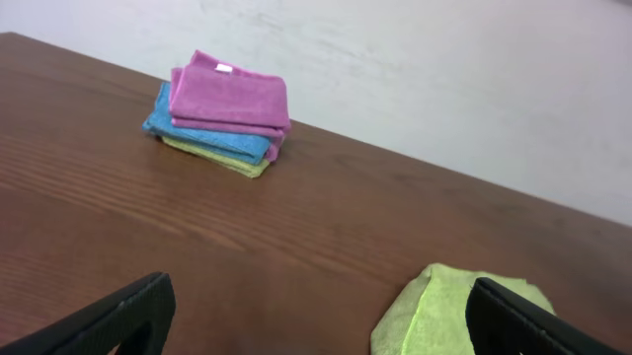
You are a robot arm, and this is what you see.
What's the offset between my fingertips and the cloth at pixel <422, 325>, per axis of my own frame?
9.1 centimeters right; 16.5 centimeters down; 12.2 centimeters forward
